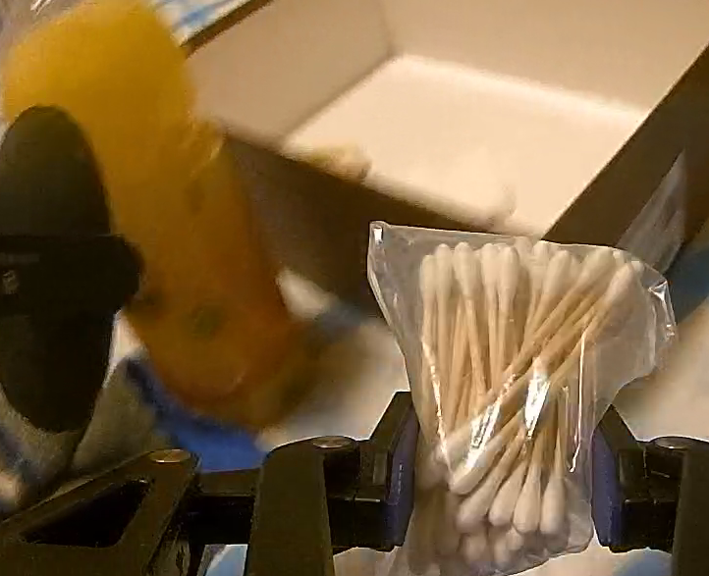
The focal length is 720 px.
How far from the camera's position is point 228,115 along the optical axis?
0.552 meters

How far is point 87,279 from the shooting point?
0.159m

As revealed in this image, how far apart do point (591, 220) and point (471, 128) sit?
0.878ft

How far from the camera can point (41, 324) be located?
17.3cm

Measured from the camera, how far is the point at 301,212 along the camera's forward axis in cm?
38.6

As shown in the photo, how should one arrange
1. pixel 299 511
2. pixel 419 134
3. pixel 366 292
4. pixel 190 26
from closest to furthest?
pixel 299 511 → pixel 366 292 → pixel 419 134 → pixel 190 26

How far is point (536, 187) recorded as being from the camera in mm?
468

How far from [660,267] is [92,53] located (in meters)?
0.294

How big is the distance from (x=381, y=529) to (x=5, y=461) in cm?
34.3

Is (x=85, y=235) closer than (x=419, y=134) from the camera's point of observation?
Yes

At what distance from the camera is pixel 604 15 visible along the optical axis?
45.1 centimetres

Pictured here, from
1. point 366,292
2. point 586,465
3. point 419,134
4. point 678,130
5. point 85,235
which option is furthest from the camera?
point 419,134

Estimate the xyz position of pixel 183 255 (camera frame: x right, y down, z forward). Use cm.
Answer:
(-7.8, -1.4, 32.6)

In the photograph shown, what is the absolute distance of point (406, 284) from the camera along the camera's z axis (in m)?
0.151

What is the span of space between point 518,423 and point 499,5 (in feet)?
1.507

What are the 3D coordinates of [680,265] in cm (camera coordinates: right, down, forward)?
(18.1, -1.1, 38.4)

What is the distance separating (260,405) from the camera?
392mm

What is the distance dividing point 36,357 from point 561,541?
134 mm

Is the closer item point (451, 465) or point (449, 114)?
point (451, 465)

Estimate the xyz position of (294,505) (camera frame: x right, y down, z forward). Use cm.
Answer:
(-0.8, 2.5, 8.4)

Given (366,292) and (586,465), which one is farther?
(366,292)

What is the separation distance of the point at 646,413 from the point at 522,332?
223mm

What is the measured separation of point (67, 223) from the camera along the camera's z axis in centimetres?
16.7
